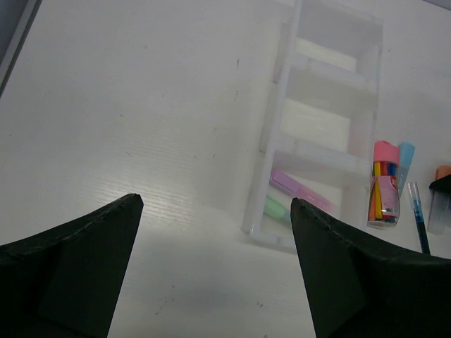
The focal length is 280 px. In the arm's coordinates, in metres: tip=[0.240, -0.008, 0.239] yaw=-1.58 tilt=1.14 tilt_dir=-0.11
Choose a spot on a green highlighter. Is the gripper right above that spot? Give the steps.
Green highlighter: at (275, 210)
Going straight down, the gripper lands at: (184, 225)
Offset right in the image ≈ 0.122 m
Offset up in the image ≈ 0.021 m
Image right, in the arm's axes = (cos(yaw), sin(yaw)) = (cos(-1.58), sin(-1.58)) = (-0.009, -1.000)
Image up, in the arm's axes = (-sin(yaw), cos(yaw)) = (1.000, -0.009)
Move = offset right · image right + offset up · image up = 0.122 · (-0.009, -1.000) + 0.021 · (1.000, -0.009) = (0.020, -0.122) m
Target = tip + move = (0.240, -0.008) + (0.020, -0.122) = (0.260, -0.130) m
Length of the move = √(0.020² + (-0.122)²) = 0.124 m
Lined up (within 0.02 m)? 0.124 ≥ 0.02, so no
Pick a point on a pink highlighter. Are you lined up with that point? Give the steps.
Pink highlighter: at (280, 181)
Going straight down, the gripper lands at: (184, 225)
Offset right in the image ≈ 0.129 m
Offset up in the image ≈ 0.061 m
Image right, in the arm's axes = (cos(yaw), sin(yaw)) = (cos(-1.58), sin(-1.58)) = (-0.009, -1.000)
Image up, in the arm's axes = (-sin(yaw), cos(yaw)) = (1.000, -0.009)
Move = offset right · image right + offset up · image up = 0.129 · (-0.009, -1.000) + 0.061 · (1.000, -0.009) = (0.060, -0.130) m
Target = tip + move = (0.240, -0.008) + (0.060, -0.130) = (0.300, -0.138) m
Length of the move = √(0.060² + (-0.130)²) = 0.143 m
Lined up (within 0.02 m)? 0.143 ≥ 0.02, so no
